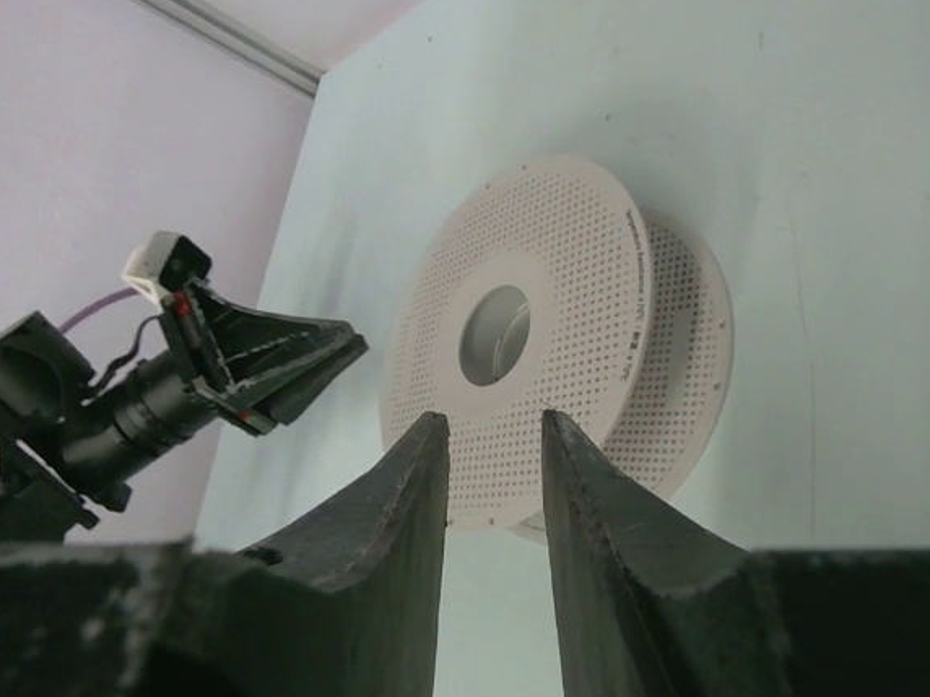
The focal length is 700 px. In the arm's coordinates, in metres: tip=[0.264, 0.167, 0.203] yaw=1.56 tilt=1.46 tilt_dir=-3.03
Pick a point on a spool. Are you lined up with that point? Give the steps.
Spool: pixel (564, 317)
Where the gripper would land, going straight down: (872, 556)
Offset right in the picture ≈ -0.083 m
Offset up in the picture ≈ 0.114 m
Picture right, in the arm's axes = (cos(yaw), sin(yaw)) = (cos(1.56), sin(1.56)) = (0.011, 1.000)
Picture up, in the arm's axes = (-sin(yaw), cos(yaw)) = (-1.000, 0.011)
Move = offset right × picture right + offset up × picture up = -0.083 × (0.011, 1.000) + 0.114 × (-1.000, 0.011) = (-0.115, -0.082) m
Target = tip + move = (0.264, 0.167) + (-0.115, -0.082) = (0.149, 0.085) m
Length of the move = √((-0.115)² + (-0.082)²) = 0.141 m
Lined up (within 0.02 m)? 0.141 ≥ 0.02, so no
